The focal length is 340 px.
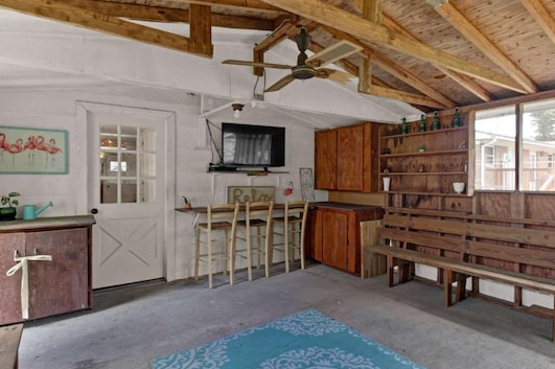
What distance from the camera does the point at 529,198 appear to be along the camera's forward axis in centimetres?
362

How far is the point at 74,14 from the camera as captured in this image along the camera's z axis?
8.17 ft

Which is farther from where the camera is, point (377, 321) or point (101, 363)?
point (377, 321)

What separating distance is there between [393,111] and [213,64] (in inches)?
105

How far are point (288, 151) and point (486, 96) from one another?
297 cm

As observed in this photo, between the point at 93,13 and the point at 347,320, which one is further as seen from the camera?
the point at 347,320

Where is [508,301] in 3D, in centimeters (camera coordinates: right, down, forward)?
(262, 133, 366)

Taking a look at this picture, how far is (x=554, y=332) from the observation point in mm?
2744

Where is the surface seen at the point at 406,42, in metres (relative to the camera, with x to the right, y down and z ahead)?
(0.97, -1.07, 2.56)

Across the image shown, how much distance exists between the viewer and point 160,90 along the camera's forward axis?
14.0 ft

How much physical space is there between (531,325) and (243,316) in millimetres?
2811

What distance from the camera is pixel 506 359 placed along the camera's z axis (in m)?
2.50

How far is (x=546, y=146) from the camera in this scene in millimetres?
3517

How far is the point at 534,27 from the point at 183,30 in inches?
122

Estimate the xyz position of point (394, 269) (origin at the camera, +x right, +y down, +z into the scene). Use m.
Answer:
(1.73, 1.25, 4.88)

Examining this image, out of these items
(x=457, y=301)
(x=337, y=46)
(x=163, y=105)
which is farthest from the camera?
(x=163, y=105)

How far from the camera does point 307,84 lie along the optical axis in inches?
168

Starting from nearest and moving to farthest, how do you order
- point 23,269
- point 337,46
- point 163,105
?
point 337,46 < point 23,269 < point 163,105

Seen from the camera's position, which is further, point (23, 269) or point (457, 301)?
point (457, 301)

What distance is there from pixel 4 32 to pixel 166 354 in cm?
273

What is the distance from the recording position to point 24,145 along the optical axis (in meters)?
3.80

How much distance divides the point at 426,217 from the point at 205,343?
3290mm

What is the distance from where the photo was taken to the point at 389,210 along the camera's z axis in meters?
4.95
